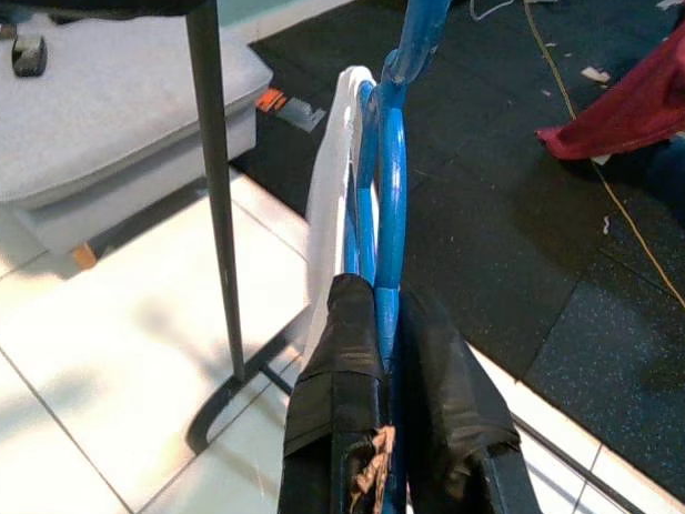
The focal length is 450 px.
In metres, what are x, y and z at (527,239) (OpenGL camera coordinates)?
(0.447, 0.043, -1.086)

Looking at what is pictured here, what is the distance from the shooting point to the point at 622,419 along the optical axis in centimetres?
86.4

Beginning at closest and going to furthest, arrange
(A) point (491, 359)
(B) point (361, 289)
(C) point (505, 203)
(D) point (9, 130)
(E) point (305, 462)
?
(E) point (305, 462) < (B) point (361, 289) < (D) point (9, 130) < (A) point (491, 359) < (C) point (505, 203)

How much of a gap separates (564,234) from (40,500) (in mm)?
1173

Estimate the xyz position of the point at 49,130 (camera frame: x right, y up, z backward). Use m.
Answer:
(-0.441, 0.191, -0.668)

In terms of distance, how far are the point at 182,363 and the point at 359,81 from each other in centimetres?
79.5

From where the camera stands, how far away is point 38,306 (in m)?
0.867

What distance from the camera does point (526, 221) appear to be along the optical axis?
1119 mm

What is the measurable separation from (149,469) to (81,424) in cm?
14.2

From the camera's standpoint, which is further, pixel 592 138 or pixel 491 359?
pixel 592 138

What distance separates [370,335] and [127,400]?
2.817 ft

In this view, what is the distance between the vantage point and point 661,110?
98.8 cm

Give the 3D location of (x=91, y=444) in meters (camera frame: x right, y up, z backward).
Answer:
(-0.417, -0.312, -0.746)

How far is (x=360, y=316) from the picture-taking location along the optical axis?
0.076 meters

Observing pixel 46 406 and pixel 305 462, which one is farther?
pixel 46 406

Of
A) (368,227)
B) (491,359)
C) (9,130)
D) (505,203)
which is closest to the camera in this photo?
(368,227)

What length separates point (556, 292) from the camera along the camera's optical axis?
1008mm

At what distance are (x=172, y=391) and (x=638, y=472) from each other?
0.856m

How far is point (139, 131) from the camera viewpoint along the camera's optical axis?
718 millimetres

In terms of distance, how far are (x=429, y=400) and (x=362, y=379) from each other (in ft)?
0.036

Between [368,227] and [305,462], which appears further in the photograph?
[368,227]

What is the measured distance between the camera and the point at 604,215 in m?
1.161

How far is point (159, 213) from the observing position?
3.366 feet
